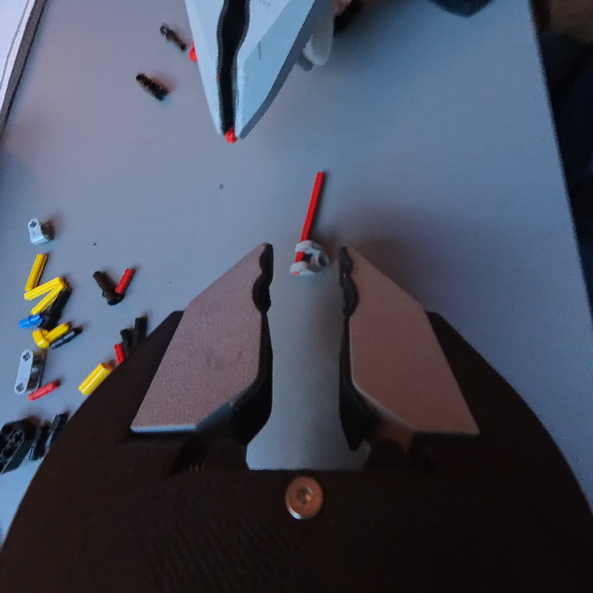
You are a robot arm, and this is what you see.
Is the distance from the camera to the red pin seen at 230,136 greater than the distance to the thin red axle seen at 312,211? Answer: no
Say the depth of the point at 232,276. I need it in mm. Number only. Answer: 110
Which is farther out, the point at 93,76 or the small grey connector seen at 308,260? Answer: point at 93,76
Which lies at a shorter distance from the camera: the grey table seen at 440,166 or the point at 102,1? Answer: grey table seen at 440,166
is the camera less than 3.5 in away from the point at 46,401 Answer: no
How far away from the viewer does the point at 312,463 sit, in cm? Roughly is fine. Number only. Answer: 16
